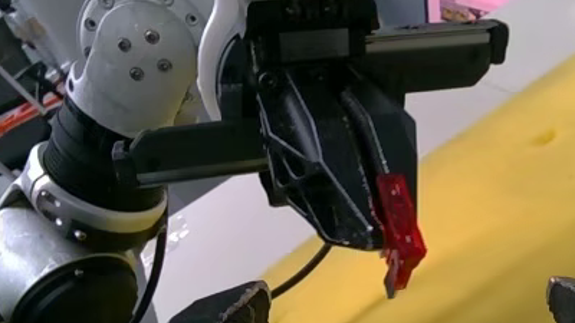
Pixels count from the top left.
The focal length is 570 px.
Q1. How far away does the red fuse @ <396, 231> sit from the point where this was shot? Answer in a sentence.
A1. The distance between the camera and the red fuse @ <396, 231> comes out to 0.106 m.

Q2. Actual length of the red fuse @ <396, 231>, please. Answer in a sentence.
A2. The estimated length of the red fuse @ <396, 231> is 0.022 m.

